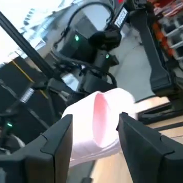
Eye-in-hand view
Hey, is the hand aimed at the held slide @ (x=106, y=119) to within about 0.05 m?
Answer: no
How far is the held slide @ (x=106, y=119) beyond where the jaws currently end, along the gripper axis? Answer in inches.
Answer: Approx. 4.3 in.
